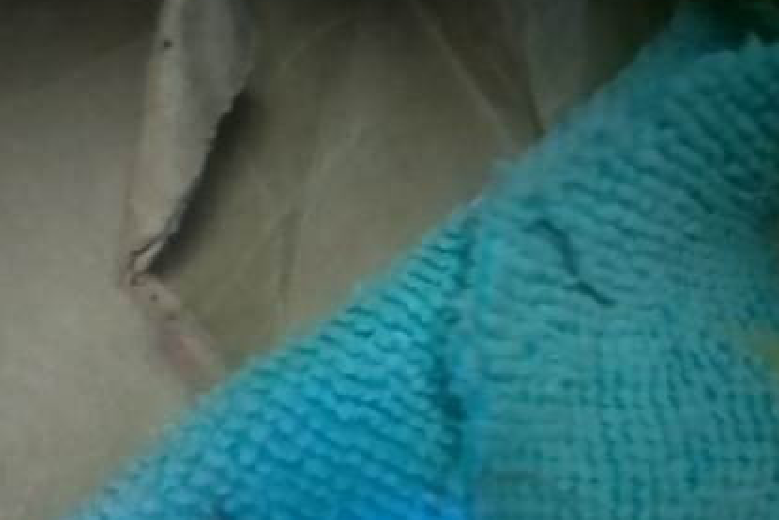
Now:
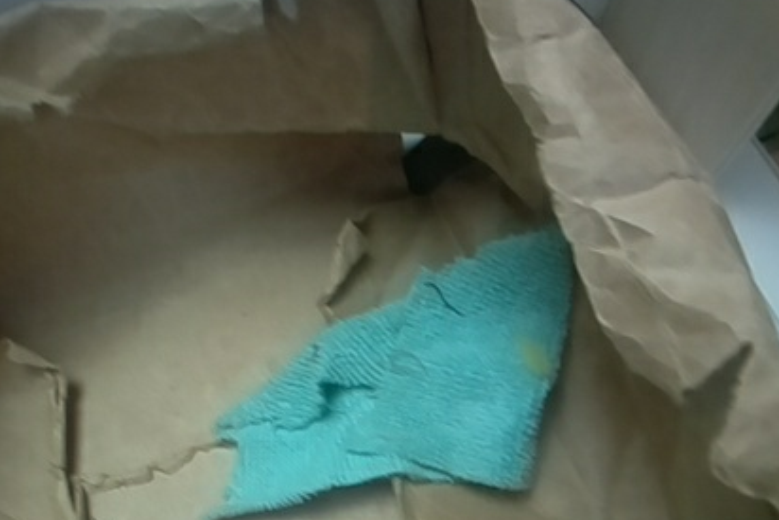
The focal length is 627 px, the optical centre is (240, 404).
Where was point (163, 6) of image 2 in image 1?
out of view
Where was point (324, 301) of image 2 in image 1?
[141, 262]
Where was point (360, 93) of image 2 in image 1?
out of view
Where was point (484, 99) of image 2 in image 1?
out of view
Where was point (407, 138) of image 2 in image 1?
out of view
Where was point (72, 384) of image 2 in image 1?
out of view
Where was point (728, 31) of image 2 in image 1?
out of view
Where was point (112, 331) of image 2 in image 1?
out of view
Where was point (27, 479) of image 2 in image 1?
out of view
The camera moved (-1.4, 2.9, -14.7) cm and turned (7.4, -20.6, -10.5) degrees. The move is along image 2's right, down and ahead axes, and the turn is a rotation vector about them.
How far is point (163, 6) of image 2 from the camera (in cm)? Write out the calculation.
Same point in image 1: out of view, so can't triangulate
Estimated depth ≈ 14.1 cm
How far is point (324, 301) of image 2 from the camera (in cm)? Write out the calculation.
Same point in image 1: (141, 262)
Lens distortion: small
Corrected for the turn = (141, 262) rotated by (-7.4, 20.6, 10.5) degrees = (388, 349)
Shift in x = 388 − 324 = 64 px
Pixels from centre = 388 − 240 = 148 px
Depth = (focal length × move right − pixels from centre × move ahead) / shift = (627 × (-1.4) − 148 × (-14.7)) / 64 = (-877.8 − (-2175.6)) / 64 = 1297.8 / 64 = 20.3 cm
